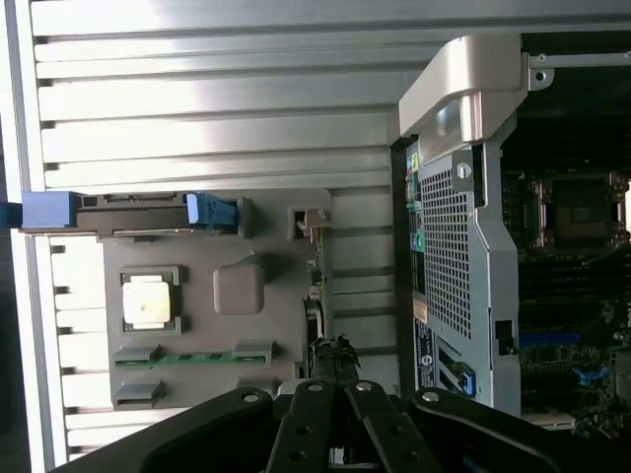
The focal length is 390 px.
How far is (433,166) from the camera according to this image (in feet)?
0.96

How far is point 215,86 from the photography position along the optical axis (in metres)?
0.37

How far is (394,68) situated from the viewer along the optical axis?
37.3 centimetres

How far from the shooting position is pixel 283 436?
0.08m

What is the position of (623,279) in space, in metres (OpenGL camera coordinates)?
(0.296, -0.037, -0.368)

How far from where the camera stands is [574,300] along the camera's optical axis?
1.201 feet

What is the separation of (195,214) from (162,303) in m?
0.18

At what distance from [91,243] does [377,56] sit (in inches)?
13.05

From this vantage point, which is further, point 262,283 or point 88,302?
point 88,302

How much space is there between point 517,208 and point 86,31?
0.44 metres

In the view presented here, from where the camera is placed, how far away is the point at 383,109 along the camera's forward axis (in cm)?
37.5

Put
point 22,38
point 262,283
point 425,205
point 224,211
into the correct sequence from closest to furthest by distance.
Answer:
point 262,283 → point 224,211 → point 425,205 → point 22,38

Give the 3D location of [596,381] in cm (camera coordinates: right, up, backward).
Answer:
(27.5, -13.7, -37.3)

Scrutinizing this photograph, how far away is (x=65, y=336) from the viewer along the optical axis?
0.38 meters

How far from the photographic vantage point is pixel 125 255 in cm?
36.8

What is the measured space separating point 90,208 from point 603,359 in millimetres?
457

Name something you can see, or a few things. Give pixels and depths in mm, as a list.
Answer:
- gpu [318,286]: 306 mm

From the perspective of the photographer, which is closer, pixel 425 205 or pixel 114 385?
pixel 425 205
